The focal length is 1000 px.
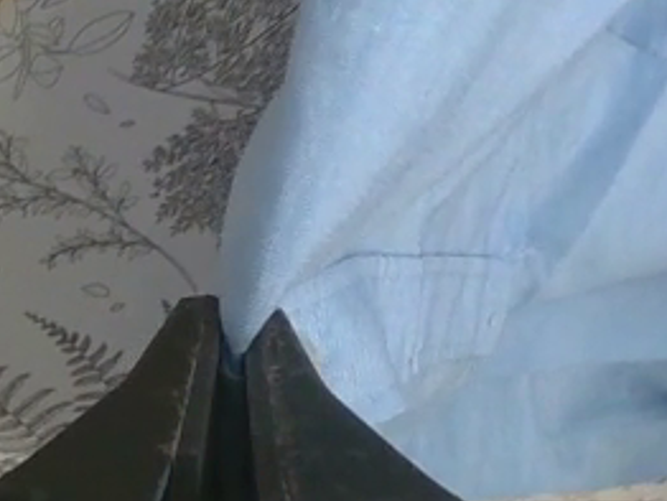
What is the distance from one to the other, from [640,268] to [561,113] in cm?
6.7

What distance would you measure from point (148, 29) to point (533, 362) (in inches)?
6.73

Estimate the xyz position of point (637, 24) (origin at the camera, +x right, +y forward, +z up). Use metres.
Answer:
(0.092, 0.312, 0.069)

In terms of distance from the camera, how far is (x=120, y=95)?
285 millimetres

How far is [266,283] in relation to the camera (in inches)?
5.64

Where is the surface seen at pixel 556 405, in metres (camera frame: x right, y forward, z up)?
(0.079, 0.370, -0.055)

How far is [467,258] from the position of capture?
1.007 ft

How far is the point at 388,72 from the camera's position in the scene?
156 mm

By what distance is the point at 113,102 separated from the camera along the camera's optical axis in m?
0.28

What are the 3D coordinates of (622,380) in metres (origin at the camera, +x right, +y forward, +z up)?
(0.105, 0.379, -0.047)

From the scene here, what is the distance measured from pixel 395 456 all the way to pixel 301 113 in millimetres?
69

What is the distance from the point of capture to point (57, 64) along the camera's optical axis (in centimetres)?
27.3

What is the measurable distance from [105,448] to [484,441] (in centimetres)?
28.4

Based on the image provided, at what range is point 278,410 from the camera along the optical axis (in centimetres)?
10.1

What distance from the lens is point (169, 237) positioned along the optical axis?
1.013ft

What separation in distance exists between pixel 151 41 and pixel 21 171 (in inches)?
2.08

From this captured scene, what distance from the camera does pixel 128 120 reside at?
0.29m

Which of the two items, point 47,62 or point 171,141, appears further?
point 171,141
